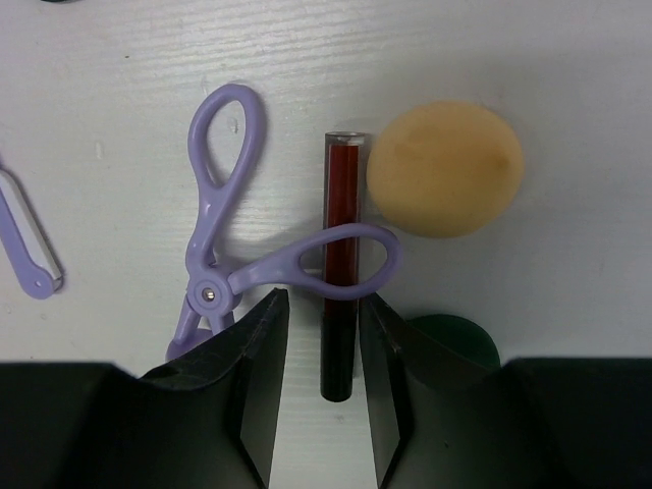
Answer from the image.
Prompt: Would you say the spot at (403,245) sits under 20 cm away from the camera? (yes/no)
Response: Yes.

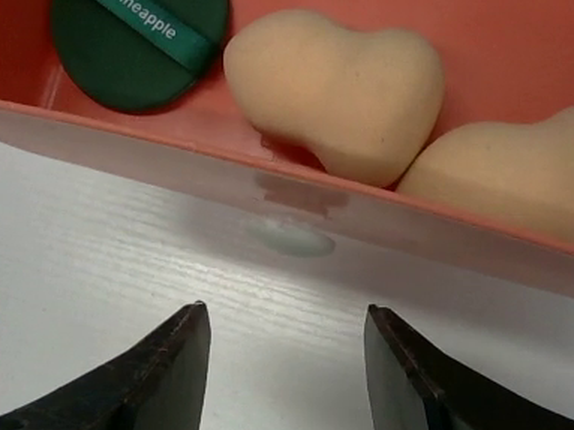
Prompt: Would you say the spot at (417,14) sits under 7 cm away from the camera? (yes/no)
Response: No.

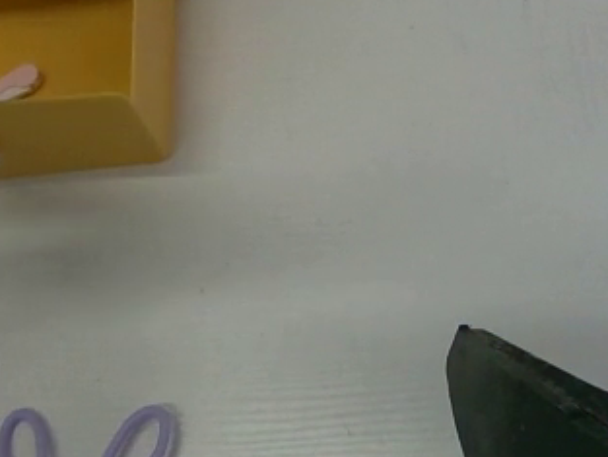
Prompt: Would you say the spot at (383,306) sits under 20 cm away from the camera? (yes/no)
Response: No.

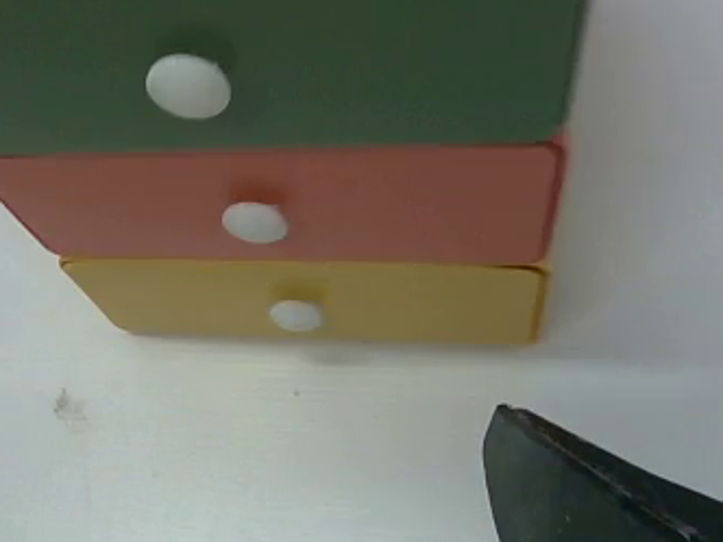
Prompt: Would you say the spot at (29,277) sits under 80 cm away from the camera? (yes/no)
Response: Yes.

